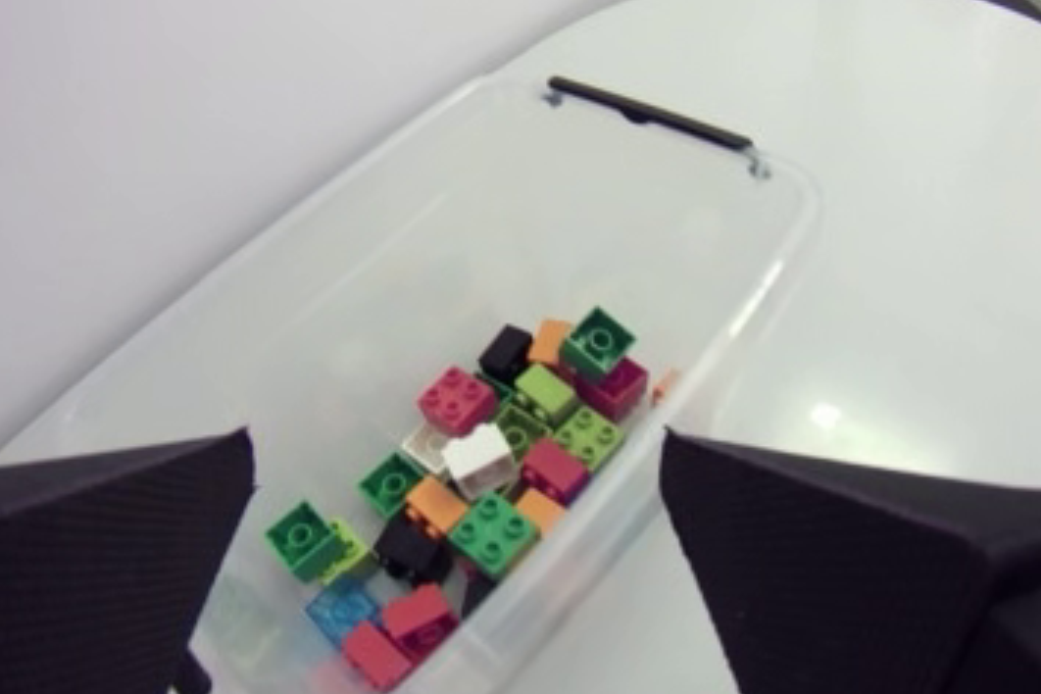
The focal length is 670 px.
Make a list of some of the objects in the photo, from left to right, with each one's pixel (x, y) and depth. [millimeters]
- green toy brick: [304, 542], 325 mm
- blue toy brick: [345, 604], 310 mm
- green toy brick: [354, 563], 326 mm
- red toy brick: [377, 660], 277 mm
- green toy brick: [386, 486], 358 mm
- red toy brick: [419, 621], 285 mm
- orange toy brick: [430, 504], 332 mm
- red toy brick: [454, 404], 358 mm
- white toy brick: [477, 463], 321 mm
- green toy brick: [495, 536], 293 mm
- green toy brick: [521, 427], 373 mm
- green toy brick: [542, 389], 367 mm
- orange toy brick: [545, 348], 387 mm
- red toy brick: [548, 469], 333 mm
- green toy brick: [586, 436], 353 mm
- green toy brick: [598, 342], 374 mm
- red toy brick: [627, 380], 378 mm

